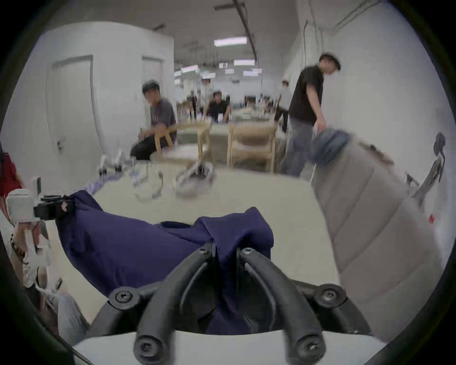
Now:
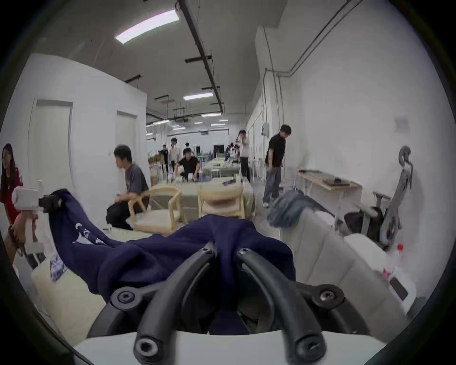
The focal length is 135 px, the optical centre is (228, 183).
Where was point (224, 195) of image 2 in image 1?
[257, 131]
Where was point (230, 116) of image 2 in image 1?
[265, 66]
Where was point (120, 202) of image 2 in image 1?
[145, 138]
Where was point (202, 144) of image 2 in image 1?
[232, 94]
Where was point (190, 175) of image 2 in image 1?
[220, 115]
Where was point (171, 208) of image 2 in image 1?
[200, 140]
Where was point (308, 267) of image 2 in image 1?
[346, 207]
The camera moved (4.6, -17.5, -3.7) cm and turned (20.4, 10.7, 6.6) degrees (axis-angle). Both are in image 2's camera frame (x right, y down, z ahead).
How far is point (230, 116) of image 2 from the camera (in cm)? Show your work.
In image 1: (265, 66)
Lens distortion: too large to triangulate
Depth ≈ 687.3 cm
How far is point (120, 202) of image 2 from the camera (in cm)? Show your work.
In image 1: (145, 138)
Lens distortion: too large to triangulate
Depth ≈ 130.4 cm
